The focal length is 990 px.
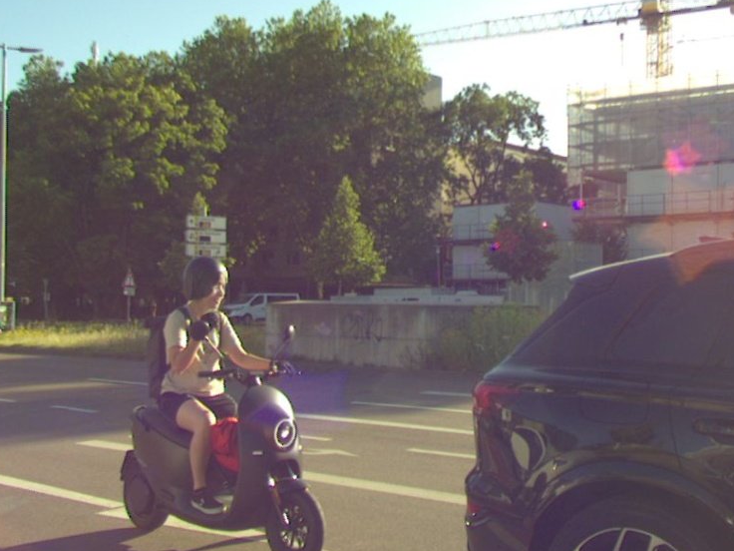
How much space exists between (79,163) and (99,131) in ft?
8.21

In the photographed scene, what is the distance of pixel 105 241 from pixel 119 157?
5470 millimetres

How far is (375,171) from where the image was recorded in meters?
80.0

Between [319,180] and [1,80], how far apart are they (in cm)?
4702

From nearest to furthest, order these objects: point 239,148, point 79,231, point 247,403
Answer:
point 247,403
point 79,231
point 239,148

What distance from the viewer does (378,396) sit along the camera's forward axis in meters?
13.8

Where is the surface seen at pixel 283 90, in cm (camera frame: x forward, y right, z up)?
(8017, -667, 1448)

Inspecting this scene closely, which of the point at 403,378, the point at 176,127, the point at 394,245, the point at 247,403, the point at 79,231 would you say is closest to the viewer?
the point at 247,403

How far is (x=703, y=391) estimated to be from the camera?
315 cm

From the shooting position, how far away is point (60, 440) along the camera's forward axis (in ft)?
33.6

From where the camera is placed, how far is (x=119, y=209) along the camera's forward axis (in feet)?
202

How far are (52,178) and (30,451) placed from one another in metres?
59.0

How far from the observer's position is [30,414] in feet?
41.3

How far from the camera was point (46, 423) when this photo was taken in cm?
1163

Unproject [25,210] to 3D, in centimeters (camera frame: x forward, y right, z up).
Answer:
(6022, -2049, 378)

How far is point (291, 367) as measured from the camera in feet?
18.8

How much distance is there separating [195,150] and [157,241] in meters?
6.32

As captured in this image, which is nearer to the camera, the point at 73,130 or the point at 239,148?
the point at 73,130

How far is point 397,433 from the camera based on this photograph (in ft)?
33.4

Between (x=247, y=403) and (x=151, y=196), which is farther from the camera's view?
(x=151, y=196)

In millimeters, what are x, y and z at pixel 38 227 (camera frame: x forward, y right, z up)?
(60483, -19819, 2839)

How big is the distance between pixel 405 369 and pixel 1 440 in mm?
7688

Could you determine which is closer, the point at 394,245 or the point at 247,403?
the point at 247,403
